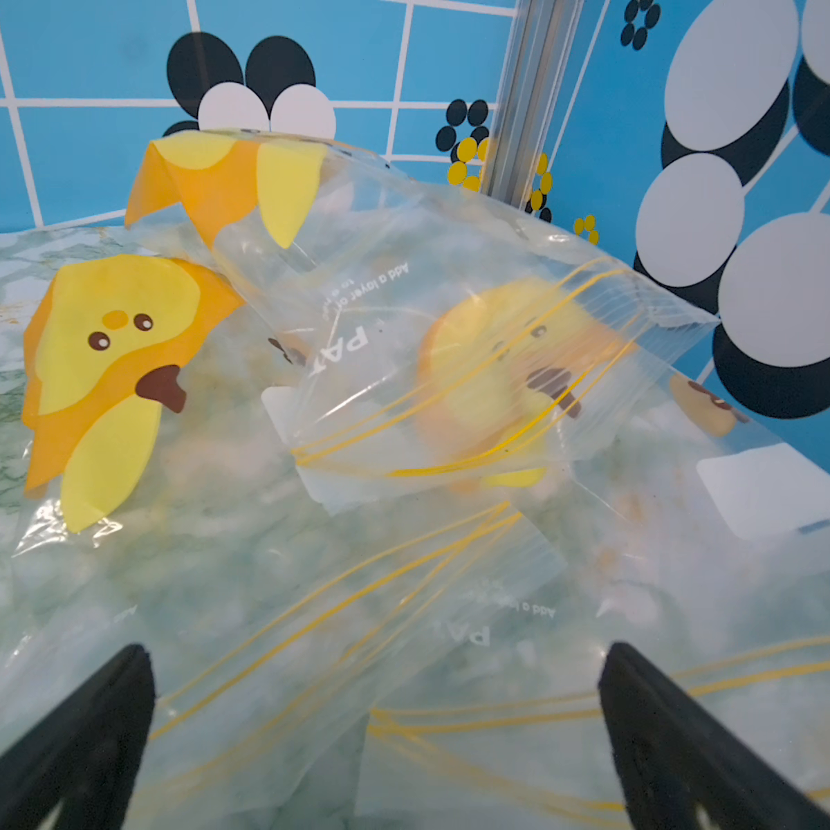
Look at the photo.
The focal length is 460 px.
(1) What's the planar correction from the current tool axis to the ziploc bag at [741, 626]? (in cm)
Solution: Right 15.0 cm; down 7.0 cm
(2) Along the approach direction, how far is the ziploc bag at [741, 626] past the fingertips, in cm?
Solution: Approx. 6.8 cm
